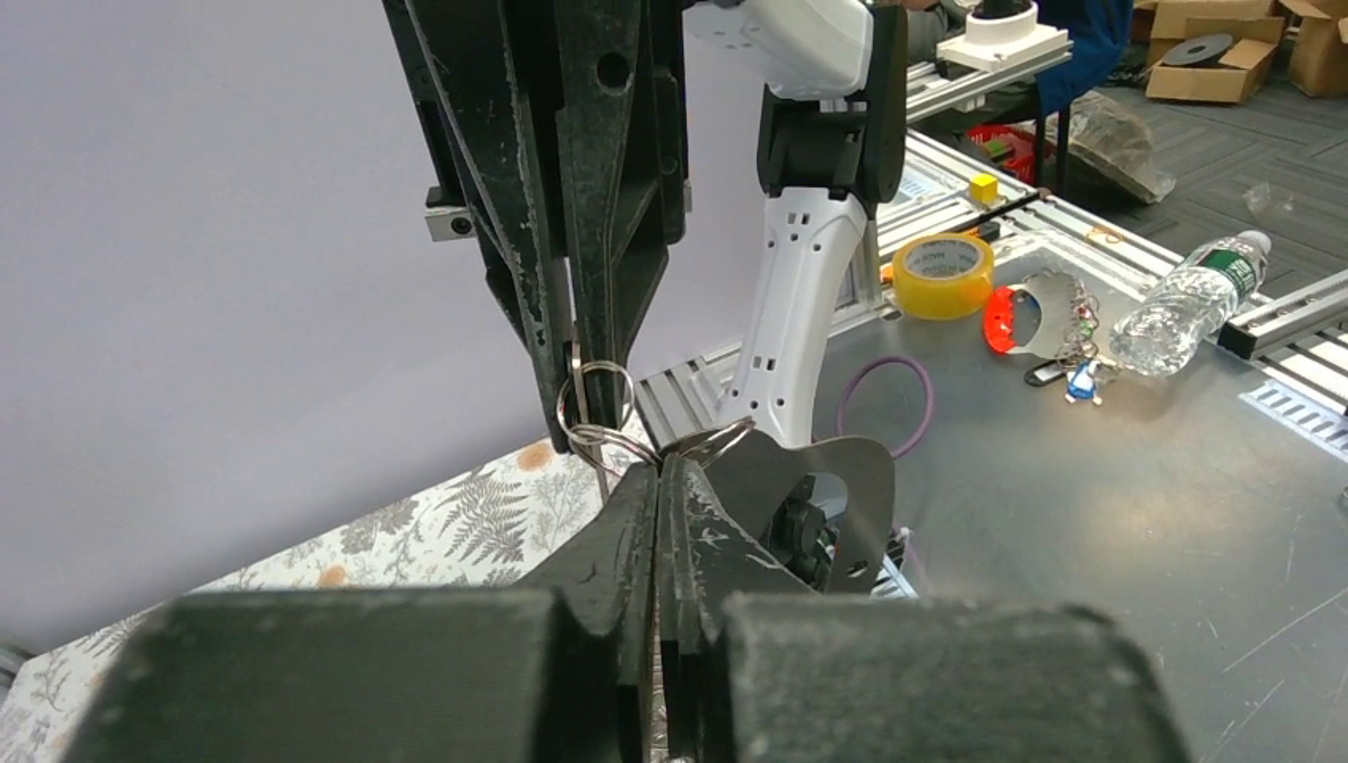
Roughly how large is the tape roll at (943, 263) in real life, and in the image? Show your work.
Physical size ≈ 10.1 cm
Opposite edges: (894, 277), (992, 277)
Apparent size = 992 − 894 = 98 px
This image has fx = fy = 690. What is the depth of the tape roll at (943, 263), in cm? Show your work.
Distance from the camera = focal length × physical size ÷ apparent size = 690 × 10.1 ÷ 98 = 71.1 cm
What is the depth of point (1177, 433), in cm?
56.8
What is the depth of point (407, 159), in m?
0.584
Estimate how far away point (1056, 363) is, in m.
0.649
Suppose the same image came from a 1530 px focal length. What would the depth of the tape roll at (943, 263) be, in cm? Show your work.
Distance from the camera = focal length × physical size ÷ apparent size = 1530 × 10.1 ÷ 98 = 157.7 cm
